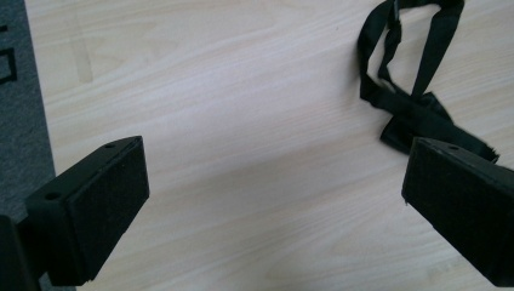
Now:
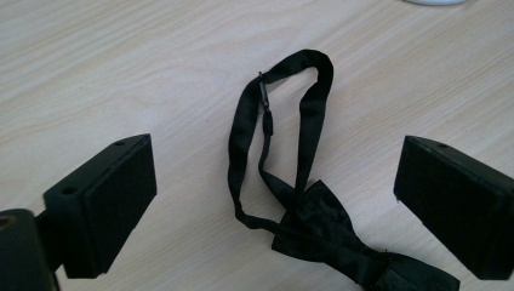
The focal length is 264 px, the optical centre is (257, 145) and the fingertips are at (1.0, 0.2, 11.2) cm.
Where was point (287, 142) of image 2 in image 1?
[404, 59]
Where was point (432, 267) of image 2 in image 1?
out of view
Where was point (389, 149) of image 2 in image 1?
[493, 84]
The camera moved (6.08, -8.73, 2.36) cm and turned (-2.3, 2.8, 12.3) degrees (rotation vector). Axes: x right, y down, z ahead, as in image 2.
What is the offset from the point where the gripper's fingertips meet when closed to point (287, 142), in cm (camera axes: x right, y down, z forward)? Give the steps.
In image 1: (404, 59)
Lens distortion: small
With the camera's turn undone = (404, 59) rotated by (2.3, -2.8, -12.3) degrees = (367, 21)
Shift in y = 21 - 142 = -121 px
Pixels from centre = 21 - 145 = -124 px
Depth = (focal length * move down - pixels from centre * move ahead) / shift = (264 * (-8.73) - (-124) * 2.36) / (-121) = (-2304.72 - (-292.64)) / (-121) = -2012.08 / (-121) = 16.6 cm
Right of the camera = (x - centre x) * depth / focal length = (287 - 257) * 16.6 / 264 = 1.9 cm
Down from the camera = (y - centre y) * depth / focal length = (142 - 145) * 16.6 / 264 = -0.2 cm
Offset = (right, down, depth) - fingertips = (1.9, -0.2, 16.6) - (1.0, 0.2, 11.2) = (0.9, -0.4, 5.4) cm
Between the fingers? no
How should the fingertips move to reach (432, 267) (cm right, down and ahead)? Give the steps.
In image 1: out of view, so can't triangulate
Depth: about 13.4 cm
Right of the camera = (x - centre x) * depth / focal length = (432 - 257) * 13.4 / 264 = 8.9 cm
Down from the camera = (y - centre y) * depth / focal length = (267 - 145) * 13.4 / 264 = 6.2 cm
Offset = (right, down, depth) - fingertips = (8.9, 6.2, 13.4) - (1.0, 0.2, 11.2) = (7.9, 6.0, 2.2) cm
Between the fingers? no
